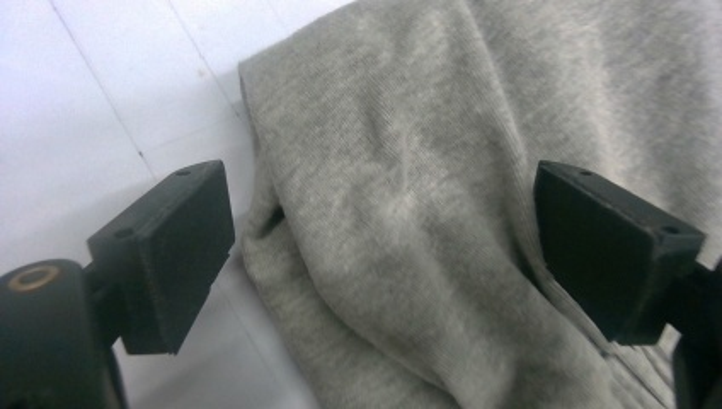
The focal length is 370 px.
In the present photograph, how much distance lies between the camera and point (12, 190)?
0.319 ft

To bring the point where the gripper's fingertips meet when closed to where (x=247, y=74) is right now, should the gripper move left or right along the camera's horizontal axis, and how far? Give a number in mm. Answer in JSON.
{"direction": "left", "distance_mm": 36}

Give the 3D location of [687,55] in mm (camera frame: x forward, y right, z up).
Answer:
(105, 93, 43)

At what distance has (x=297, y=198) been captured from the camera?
0.303ft

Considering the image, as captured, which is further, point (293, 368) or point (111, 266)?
point (293, 368)

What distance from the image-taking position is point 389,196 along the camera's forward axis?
0.097 meters

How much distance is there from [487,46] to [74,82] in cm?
12.0

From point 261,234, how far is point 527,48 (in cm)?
9.1

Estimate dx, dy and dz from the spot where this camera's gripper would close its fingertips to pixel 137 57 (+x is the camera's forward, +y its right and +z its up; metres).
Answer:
(0.006, -0.074, 0.041)

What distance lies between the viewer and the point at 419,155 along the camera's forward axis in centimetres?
9.9

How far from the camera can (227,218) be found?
0.305ft

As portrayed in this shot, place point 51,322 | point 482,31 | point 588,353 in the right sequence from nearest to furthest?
point 51,322, point 588,353, point 482,31

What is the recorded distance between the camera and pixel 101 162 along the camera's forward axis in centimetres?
10.4

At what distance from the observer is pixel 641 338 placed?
2.69 inches

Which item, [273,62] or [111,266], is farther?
[273,62]

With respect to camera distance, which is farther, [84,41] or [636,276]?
[84,41]

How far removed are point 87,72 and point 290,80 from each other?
64 millimetres

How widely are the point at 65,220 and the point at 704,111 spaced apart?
0.179 meters

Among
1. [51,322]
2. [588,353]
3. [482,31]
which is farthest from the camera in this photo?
[482,31]

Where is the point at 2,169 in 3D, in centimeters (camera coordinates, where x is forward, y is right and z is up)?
(9.8, -9.6, 0.9)

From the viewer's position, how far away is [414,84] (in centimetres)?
9.7

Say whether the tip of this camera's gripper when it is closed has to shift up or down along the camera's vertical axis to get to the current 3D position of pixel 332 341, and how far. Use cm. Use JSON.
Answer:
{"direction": "down", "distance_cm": 4.3}

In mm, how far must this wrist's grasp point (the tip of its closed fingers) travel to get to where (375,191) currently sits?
12

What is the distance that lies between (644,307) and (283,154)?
8.2 cm

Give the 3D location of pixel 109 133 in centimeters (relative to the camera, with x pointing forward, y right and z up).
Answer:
(10.7, -7.3, 2.1)

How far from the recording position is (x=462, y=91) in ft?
0.323
